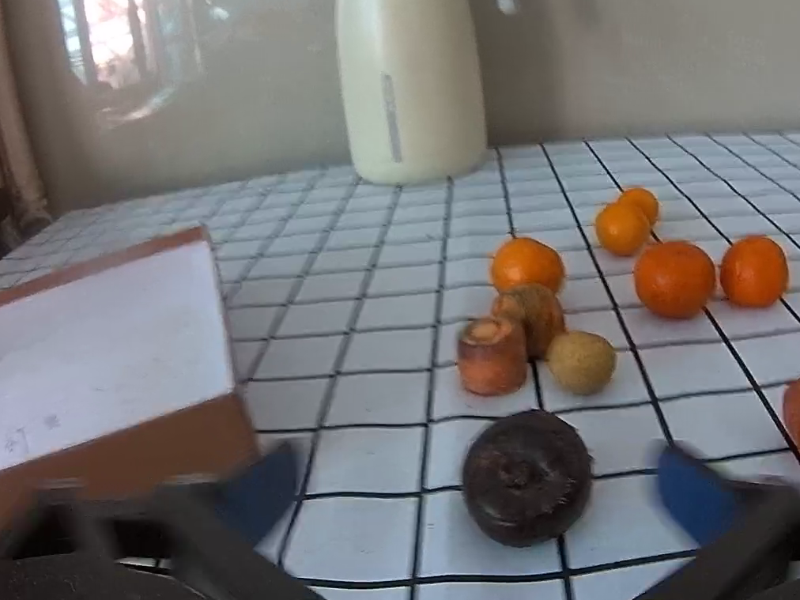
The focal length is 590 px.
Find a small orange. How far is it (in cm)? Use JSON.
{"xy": [676, 277], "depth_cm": 27.7}
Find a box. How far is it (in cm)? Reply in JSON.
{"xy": [96, 373], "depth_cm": 28.7}
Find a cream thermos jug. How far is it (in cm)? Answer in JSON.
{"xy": [403, 20], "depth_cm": 46.9}
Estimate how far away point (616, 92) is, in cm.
62.9
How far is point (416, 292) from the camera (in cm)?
35.0
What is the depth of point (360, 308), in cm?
33.7
